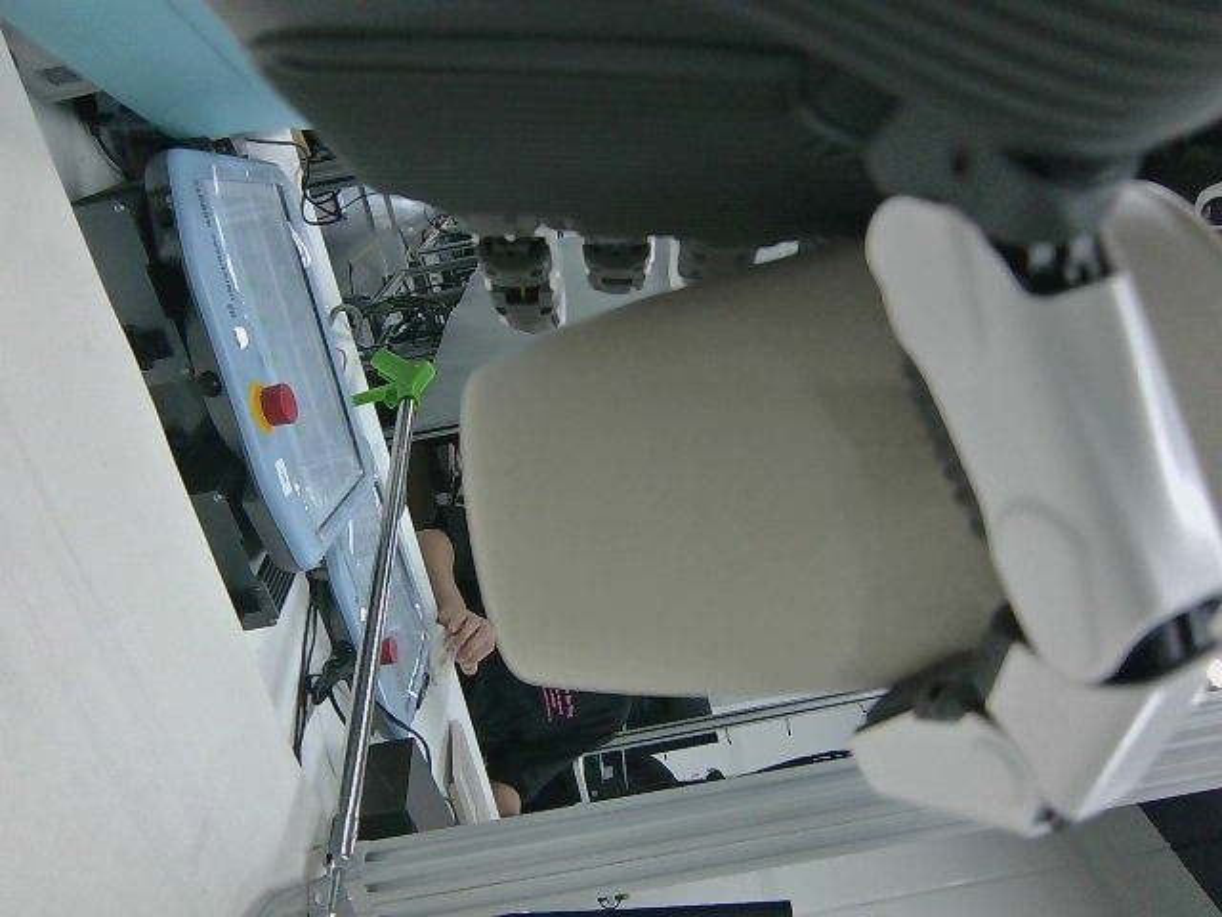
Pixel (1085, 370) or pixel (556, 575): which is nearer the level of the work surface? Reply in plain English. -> Of pixel (1085, 370) and pixel (556, 575), pixel (556, 575) is lower.
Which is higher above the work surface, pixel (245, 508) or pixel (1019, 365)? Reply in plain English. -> Of pixel (245, 508) and pixel (1019, 365), pixel (1019, 365) is higher.
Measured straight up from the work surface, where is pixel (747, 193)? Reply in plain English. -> Pixel (747, 193) is 28.7 cm above the work surface.
